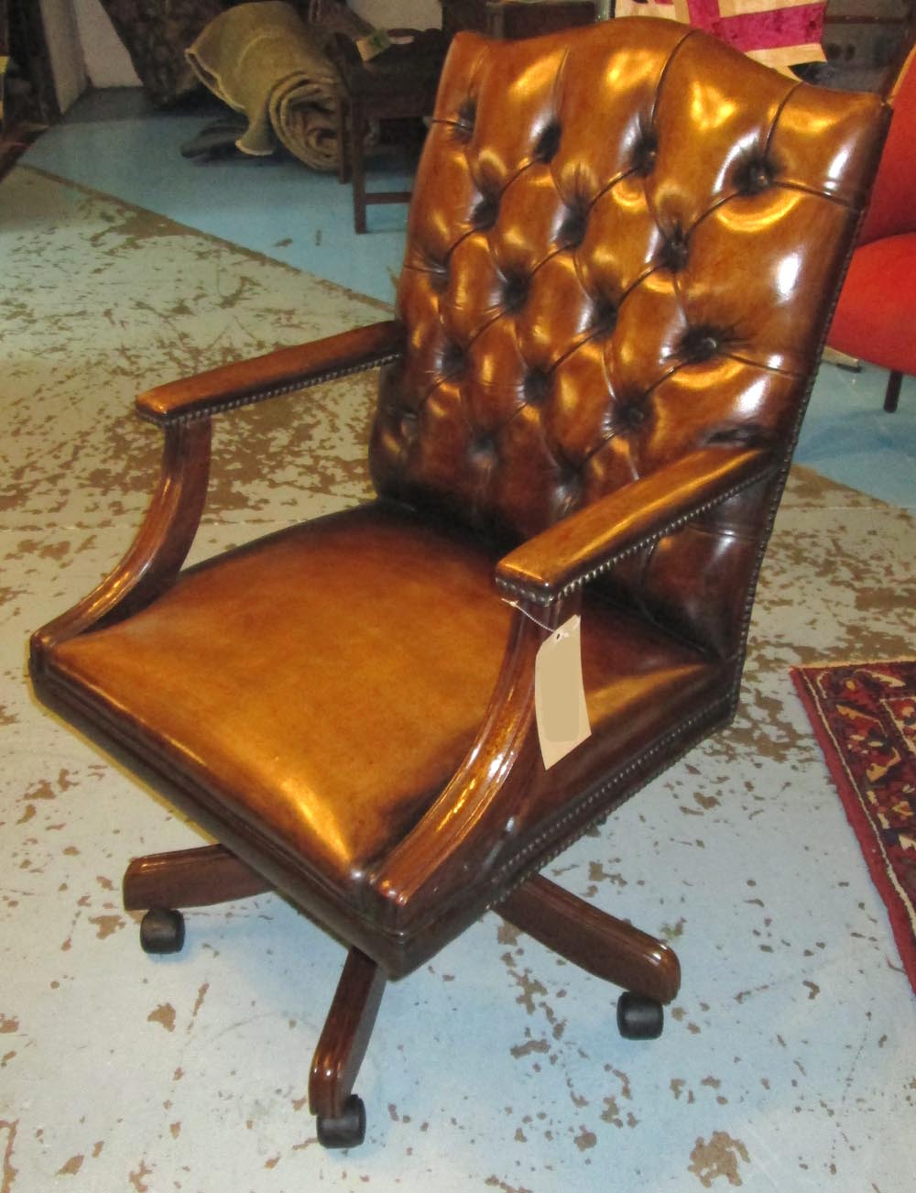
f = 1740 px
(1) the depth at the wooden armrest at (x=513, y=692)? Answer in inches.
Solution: Its depth is about 58.3 in.
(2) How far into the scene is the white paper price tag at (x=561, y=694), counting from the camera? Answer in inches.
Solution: Approximately 59.4 in.
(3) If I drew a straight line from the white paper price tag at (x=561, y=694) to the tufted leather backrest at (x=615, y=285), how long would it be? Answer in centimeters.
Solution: 45.0 cm or so.
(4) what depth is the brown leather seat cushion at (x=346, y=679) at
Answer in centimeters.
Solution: 161.7 cm.
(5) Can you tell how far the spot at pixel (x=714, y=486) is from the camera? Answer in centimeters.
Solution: Its depth is about 153.9 cm.
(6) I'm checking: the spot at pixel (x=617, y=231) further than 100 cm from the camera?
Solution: yes
